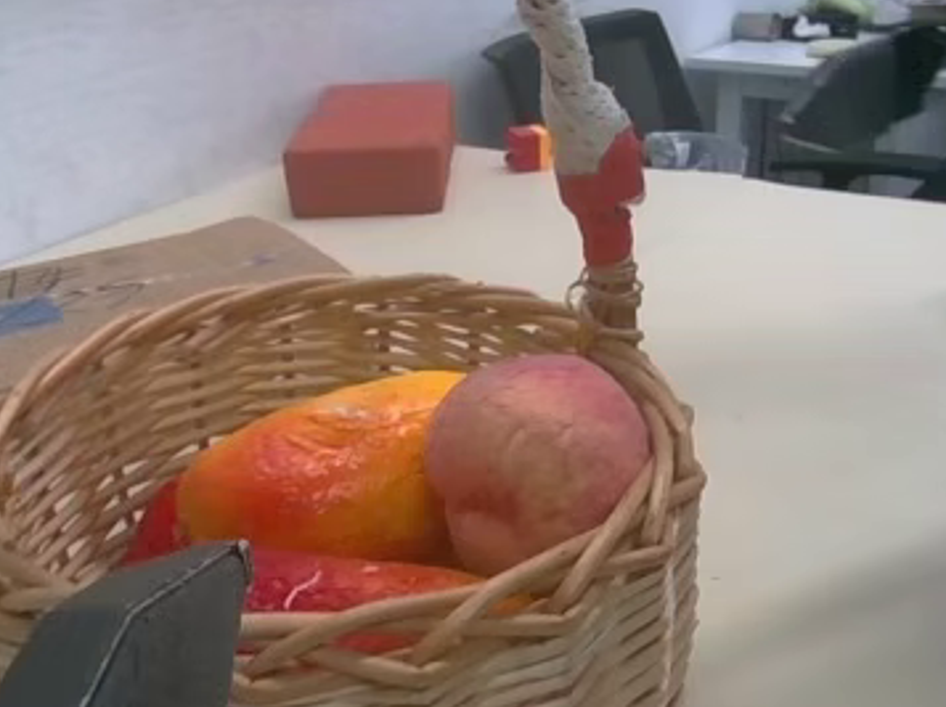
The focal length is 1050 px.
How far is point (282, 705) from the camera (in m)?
0.205
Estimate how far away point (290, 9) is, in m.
0.851
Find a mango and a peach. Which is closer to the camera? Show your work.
Mango: pixel (324, 477), depth ~ 28.4 cm
Peach: pixel (536, 440), depth ~ 25.6 cm
Depths: 25.6 < 28.4
Answer: peach
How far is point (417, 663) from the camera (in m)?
0.204
